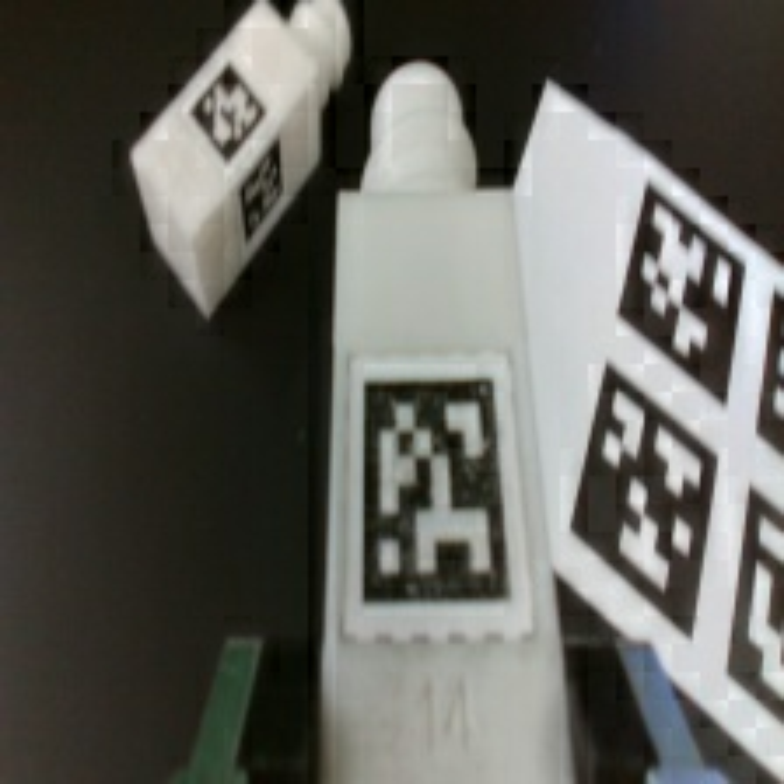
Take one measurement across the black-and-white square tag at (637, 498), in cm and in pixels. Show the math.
Real span ≈ 5.0 cm
Edge pixels: (580, 490), (708, 509)
Apparent span = sqrt((708 - 580)^2 + (509 - 490)^2) = 129 px
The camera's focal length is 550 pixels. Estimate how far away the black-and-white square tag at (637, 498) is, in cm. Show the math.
Depth = focal length * real span / apparent span = 550 * 5.0 / 129 = 21.3 cm
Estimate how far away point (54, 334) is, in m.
0.202
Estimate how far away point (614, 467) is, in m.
0.213
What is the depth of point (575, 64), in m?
0.271
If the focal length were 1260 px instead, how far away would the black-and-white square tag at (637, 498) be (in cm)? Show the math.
Depth = focal length * real span / apparent span = 1260 * 5.0 / 129 = 48.8 cm
